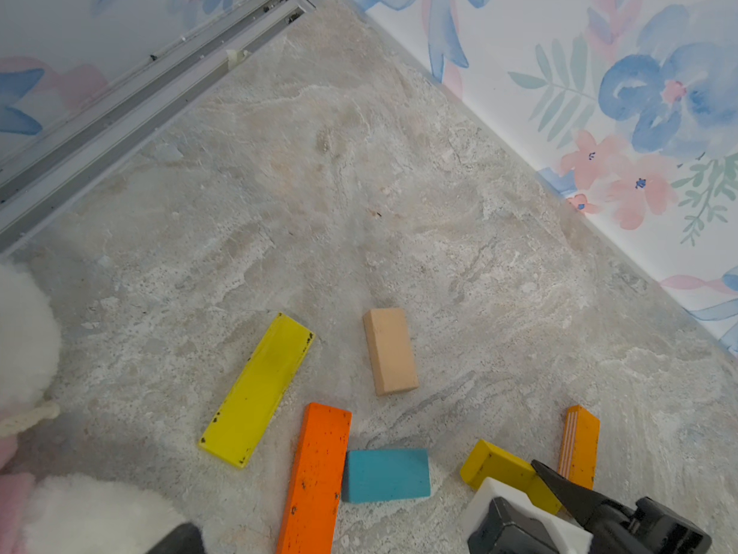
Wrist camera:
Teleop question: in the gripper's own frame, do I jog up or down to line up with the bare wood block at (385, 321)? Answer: down
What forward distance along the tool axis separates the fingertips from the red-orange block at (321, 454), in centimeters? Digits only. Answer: 12.3
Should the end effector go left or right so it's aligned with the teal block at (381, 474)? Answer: left
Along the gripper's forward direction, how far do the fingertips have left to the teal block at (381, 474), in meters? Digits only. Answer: 0.127
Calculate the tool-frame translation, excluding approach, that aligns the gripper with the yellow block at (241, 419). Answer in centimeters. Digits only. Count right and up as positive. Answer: -9.2, -7.2
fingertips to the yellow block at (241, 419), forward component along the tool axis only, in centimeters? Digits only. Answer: 12.1
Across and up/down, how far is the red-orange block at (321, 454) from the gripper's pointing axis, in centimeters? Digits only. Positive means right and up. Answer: -4.9, -10.1
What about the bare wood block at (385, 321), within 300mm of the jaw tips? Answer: Yes
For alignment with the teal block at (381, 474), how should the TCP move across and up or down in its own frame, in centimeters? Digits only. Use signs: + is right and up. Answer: -1.2, -12.1
